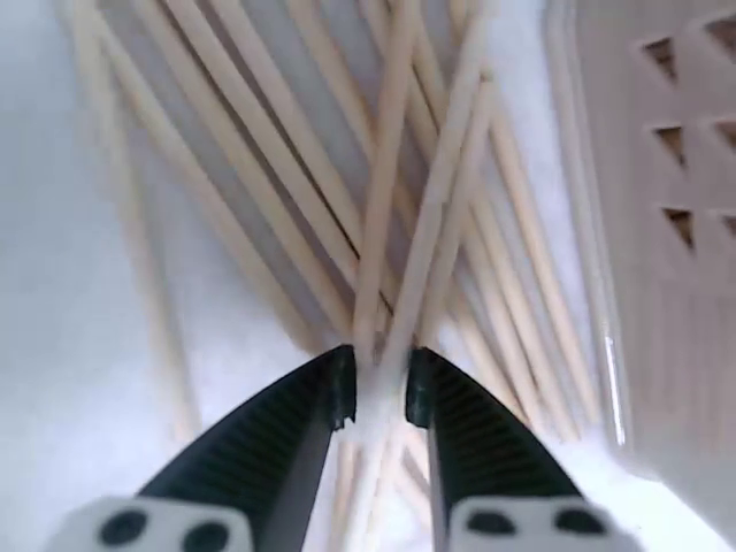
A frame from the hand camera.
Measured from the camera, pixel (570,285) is 142 mm away.
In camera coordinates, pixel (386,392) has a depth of 136 mm.
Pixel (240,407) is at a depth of 104 mm.
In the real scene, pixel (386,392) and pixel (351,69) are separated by 81 mm, point to point.
